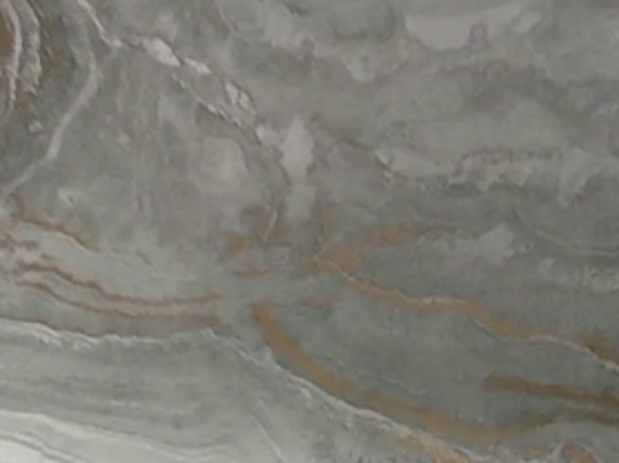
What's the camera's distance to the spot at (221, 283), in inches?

5.8 in

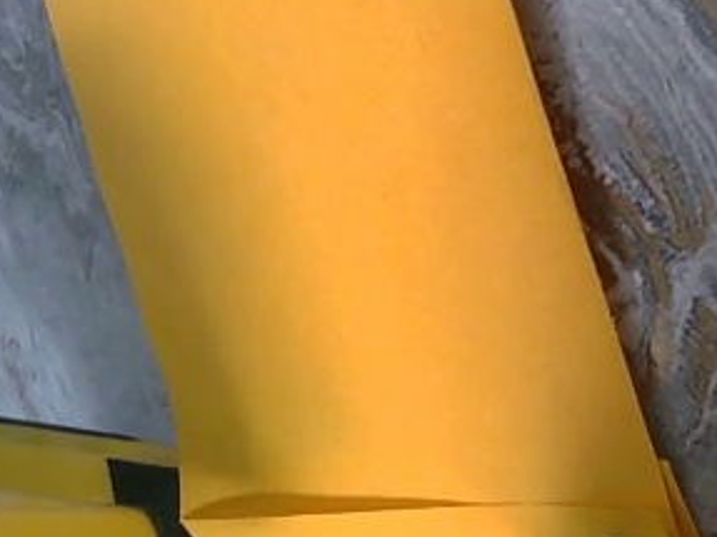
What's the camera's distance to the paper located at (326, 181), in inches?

4.9 in

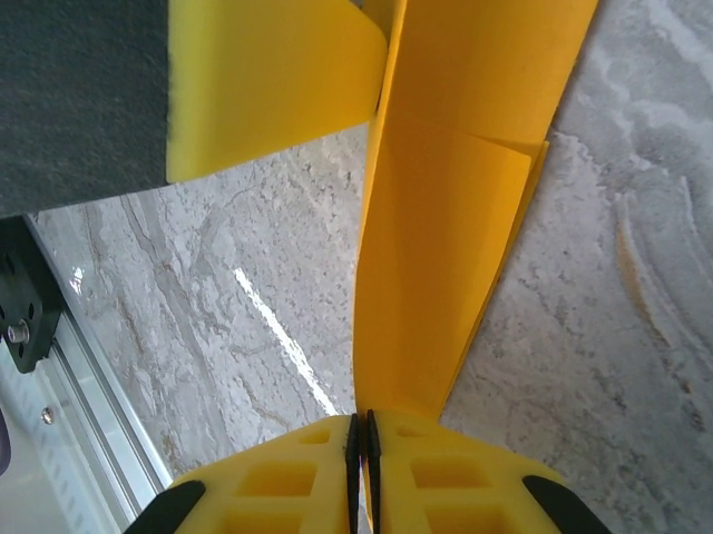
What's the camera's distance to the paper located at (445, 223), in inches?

3.6 in

